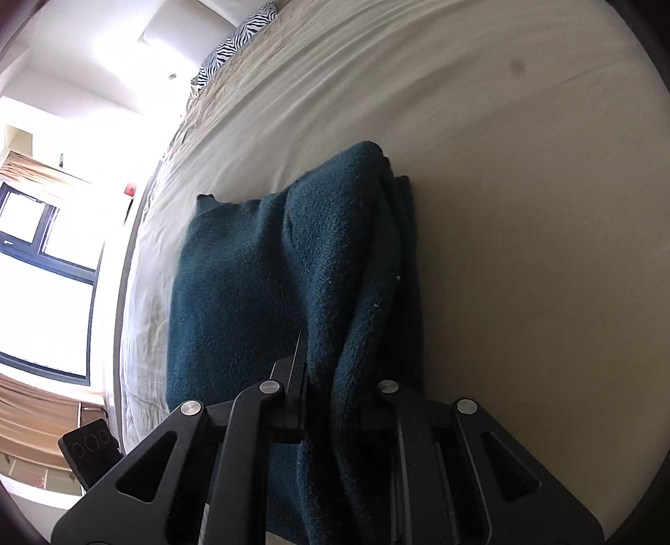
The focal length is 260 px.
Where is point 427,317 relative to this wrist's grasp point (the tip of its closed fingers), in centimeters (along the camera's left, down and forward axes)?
(-5.3, -1.1, 0.2)

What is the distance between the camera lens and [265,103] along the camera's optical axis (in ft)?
1.16

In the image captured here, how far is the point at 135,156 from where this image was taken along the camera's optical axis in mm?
1681

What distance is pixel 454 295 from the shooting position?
0.12 metres

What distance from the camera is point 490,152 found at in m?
0.12

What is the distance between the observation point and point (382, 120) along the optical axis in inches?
7.32

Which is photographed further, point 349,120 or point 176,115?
point 176,115

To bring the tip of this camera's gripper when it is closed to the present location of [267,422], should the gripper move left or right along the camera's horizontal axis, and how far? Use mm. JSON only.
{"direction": "left", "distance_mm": 19}

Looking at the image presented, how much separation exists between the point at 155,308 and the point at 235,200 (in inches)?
12.57

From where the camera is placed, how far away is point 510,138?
116 millimetres

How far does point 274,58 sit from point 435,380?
2.188 feet

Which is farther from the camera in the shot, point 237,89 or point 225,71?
point 225,71

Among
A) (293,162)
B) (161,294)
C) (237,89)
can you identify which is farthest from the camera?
(237,89)

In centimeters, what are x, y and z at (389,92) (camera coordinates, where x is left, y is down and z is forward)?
(-5.5, -16.1, 18.9)

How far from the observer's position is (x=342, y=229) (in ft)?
0.34

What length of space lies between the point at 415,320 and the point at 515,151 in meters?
0.12

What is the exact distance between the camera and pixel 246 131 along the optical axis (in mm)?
361

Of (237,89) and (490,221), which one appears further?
(237,89)

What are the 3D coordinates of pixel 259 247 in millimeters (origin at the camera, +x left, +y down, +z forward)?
(51, -17, 183)

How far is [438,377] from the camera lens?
0.12 m

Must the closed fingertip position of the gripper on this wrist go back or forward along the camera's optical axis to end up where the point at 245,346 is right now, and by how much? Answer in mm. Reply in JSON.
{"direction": "forward", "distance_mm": 37}

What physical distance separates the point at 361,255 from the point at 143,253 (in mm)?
778

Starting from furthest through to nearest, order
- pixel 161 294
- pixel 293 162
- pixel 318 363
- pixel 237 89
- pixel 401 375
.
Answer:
pixel 237 89 → pixel 161 294 → pixel 293 162 → pixel 401 375 → pixel 318 363

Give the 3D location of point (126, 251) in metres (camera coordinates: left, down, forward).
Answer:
(1.321, -0.122, 1.296)

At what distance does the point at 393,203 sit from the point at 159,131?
2516 millimetres

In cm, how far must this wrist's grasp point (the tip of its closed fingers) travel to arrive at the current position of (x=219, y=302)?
10.0

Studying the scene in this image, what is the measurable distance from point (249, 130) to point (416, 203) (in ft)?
1.07
